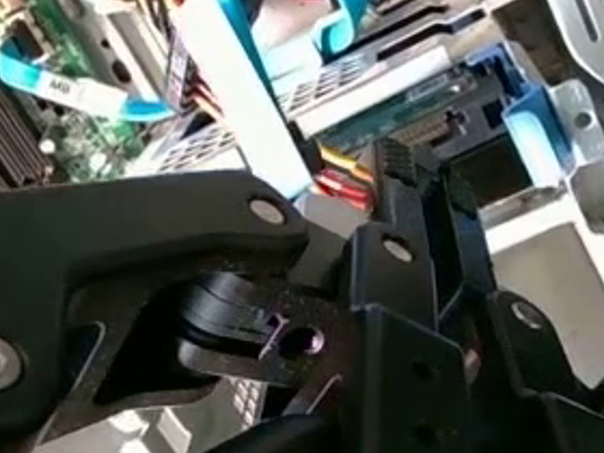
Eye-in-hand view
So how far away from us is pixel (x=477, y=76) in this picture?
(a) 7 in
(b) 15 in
(a)
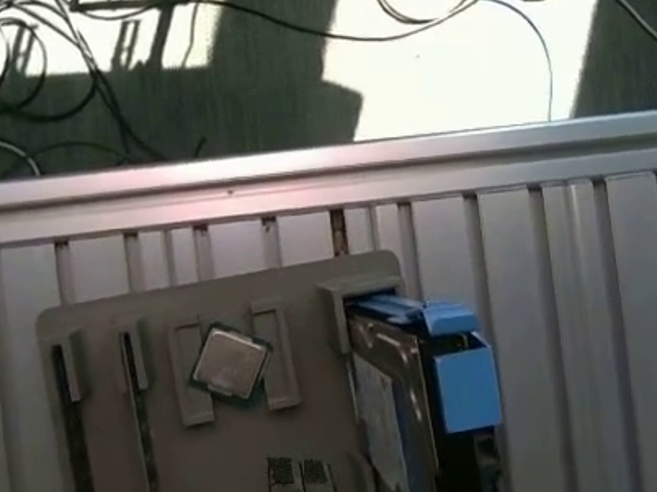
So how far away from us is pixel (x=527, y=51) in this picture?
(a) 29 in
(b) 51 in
(b)
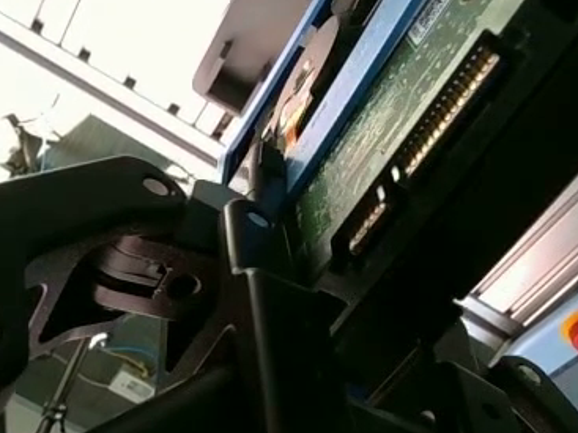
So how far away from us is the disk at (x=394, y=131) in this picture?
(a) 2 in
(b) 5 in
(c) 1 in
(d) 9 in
(b)
